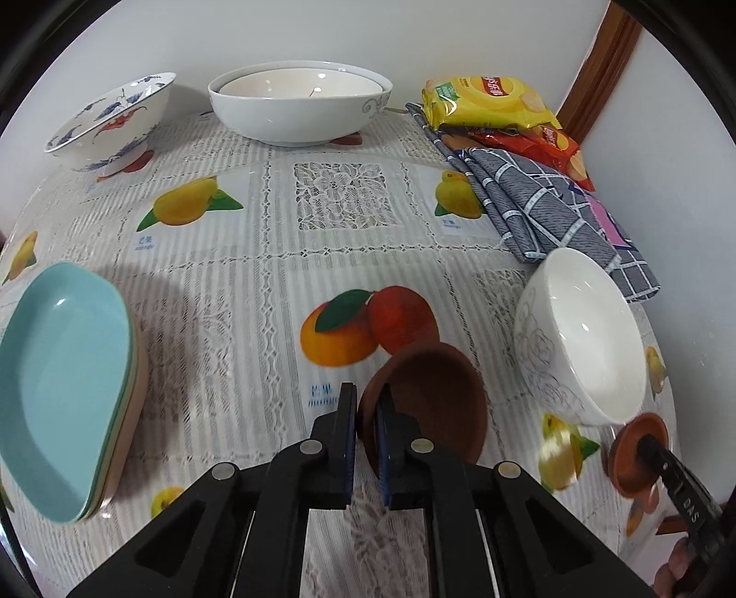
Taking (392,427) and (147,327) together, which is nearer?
(392,427)

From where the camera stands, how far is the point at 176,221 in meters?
0.17

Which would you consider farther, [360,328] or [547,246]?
[547,246]

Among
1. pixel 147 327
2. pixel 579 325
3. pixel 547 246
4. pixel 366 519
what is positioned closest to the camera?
pixel 366 519

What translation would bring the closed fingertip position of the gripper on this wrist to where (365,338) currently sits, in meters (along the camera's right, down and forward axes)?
(0.002, -0.024, 0.032)

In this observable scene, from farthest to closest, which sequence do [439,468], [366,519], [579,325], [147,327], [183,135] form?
[183,135]
[579,325]
[147,327]
[366,519]
[439,468]

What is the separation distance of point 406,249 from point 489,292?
0.07 m

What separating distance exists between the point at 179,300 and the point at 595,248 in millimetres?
296

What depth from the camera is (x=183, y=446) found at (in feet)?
0.38

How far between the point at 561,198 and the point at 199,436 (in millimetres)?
381

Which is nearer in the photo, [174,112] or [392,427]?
[392,427]

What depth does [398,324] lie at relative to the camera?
0.560ft

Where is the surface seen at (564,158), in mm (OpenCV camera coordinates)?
(286, -231, 276)

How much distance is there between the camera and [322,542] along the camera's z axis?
108 millimetres

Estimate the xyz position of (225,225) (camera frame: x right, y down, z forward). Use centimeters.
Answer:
(-10.0, -6.9, 18.0)

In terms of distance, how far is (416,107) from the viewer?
0.33 meters

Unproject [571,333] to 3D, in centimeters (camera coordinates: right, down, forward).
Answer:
(16.8, 1.1, 18.4)

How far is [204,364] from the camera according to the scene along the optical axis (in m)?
0.14

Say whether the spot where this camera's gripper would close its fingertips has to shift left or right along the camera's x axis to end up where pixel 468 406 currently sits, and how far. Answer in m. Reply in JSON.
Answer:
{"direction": "right", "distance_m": 0.051}

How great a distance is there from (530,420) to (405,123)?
376 mm

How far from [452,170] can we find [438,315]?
19.3cm

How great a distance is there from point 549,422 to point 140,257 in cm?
31.6

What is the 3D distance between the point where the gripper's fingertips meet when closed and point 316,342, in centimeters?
4.3

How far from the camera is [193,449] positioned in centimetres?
11.6

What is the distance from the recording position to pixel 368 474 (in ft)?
0.42

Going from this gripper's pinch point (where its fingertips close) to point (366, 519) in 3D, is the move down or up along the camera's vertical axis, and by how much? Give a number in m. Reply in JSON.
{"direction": "down", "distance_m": 0.065}

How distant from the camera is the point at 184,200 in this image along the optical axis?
0.18 m
